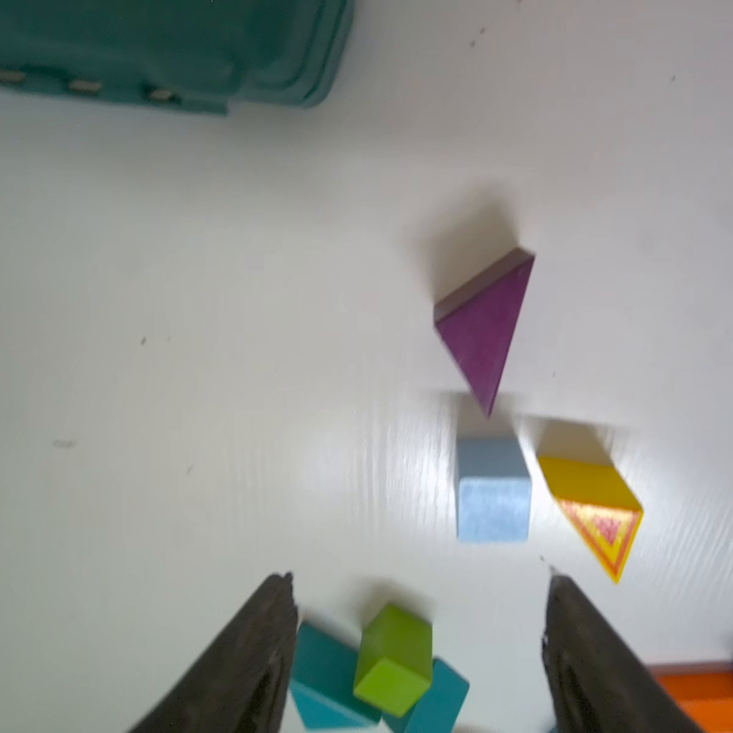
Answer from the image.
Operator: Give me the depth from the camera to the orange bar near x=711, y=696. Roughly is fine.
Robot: 22 centimeters
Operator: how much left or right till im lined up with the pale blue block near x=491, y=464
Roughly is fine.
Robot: Right: 3 centimeters
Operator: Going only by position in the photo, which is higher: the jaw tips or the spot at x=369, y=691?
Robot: The jaw tips
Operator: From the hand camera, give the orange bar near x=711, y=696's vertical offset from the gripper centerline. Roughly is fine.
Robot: Down: 16 centimeters
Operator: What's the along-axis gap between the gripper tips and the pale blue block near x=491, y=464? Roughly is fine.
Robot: 7 centimeters
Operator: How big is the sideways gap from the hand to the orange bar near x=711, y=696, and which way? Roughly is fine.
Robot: Right: 16 centimeters
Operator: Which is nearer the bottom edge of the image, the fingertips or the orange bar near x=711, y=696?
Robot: The orange bar near x=711, y=696
